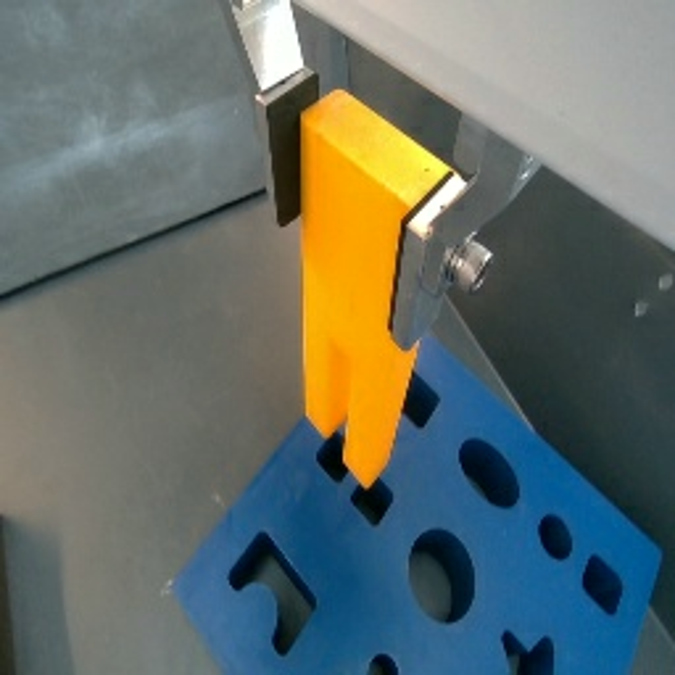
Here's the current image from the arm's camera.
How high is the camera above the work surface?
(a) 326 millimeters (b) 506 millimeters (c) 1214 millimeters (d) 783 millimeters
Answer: (a) 326 millimeters
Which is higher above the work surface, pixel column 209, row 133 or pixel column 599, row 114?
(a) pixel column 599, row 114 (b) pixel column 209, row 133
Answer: (a) pixel column 599, row 114
